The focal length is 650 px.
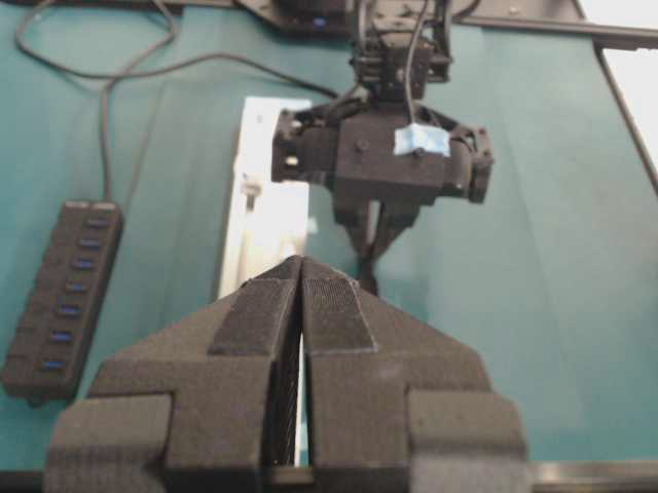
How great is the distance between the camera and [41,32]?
2.274ft

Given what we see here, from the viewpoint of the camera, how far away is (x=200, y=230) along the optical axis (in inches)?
20.70

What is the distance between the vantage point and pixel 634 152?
2.047 feet

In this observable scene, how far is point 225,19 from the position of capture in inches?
28.32

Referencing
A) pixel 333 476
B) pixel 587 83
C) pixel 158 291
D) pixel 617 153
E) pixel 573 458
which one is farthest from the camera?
pixel 587 83

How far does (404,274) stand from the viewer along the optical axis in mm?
508

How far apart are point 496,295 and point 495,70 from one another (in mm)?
301

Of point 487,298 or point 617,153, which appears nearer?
point 487,298

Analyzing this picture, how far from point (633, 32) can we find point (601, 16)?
1.73 inches

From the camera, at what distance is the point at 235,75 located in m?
0.66

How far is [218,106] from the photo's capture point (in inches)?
24.69

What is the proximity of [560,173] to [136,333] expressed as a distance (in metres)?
0.40

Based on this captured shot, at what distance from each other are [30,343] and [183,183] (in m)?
0.19

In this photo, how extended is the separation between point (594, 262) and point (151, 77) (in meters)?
0.45

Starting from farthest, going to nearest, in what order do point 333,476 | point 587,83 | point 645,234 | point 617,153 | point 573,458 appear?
point 587,83, point 617,153, point 645,234, point 573,458, point 333,476

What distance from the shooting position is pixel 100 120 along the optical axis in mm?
606

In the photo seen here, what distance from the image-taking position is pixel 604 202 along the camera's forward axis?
22.63 inches

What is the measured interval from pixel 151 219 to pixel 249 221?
3.21 inches

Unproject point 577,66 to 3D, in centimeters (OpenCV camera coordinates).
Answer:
(28.4, -19.3, 71.3)

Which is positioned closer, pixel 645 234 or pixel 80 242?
pixel 80 242

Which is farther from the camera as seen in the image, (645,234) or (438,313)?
(645,234)

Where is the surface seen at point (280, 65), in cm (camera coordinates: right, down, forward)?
(-3.8, -18.3, 67.3)

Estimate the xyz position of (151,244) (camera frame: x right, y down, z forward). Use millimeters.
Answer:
(-129, 2, 513)
